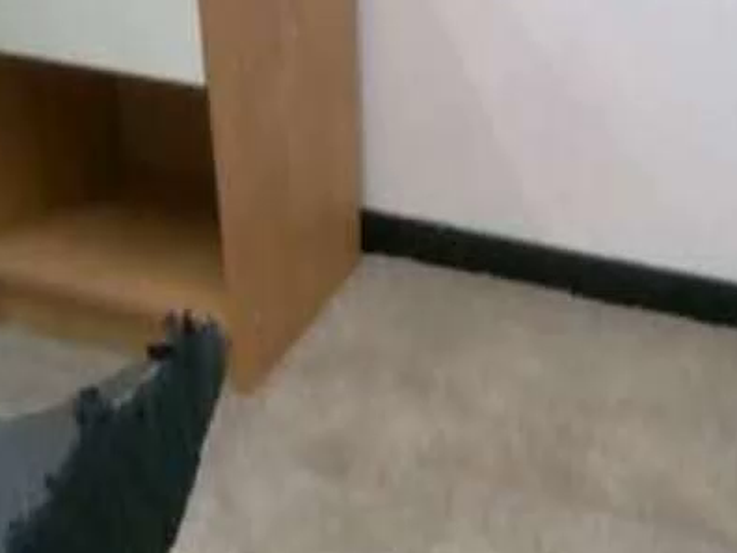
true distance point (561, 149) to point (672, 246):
6.9 inches.
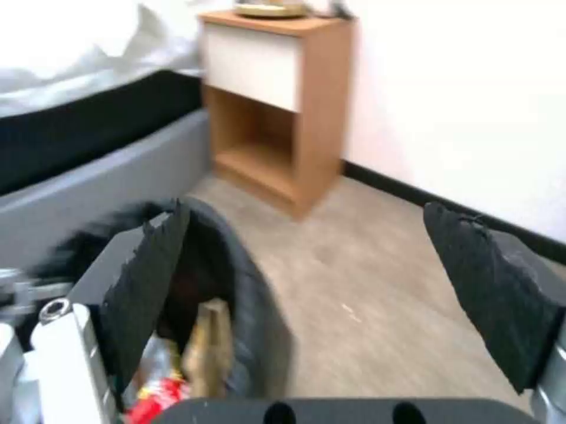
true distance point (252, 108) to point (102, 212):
24.8 inches.
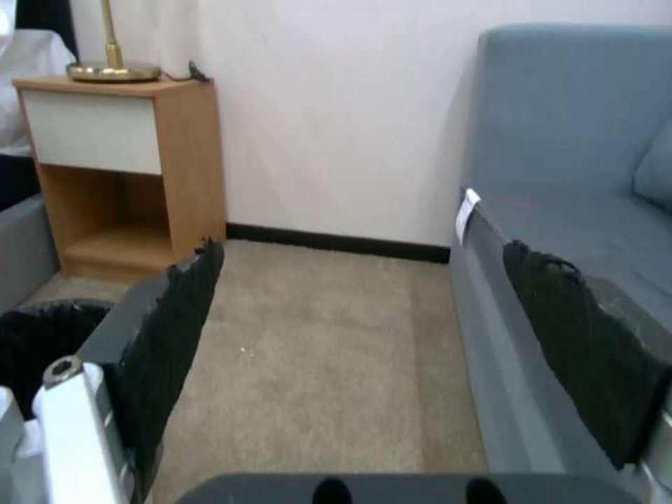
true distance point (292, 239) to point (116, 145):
23.1 inches.
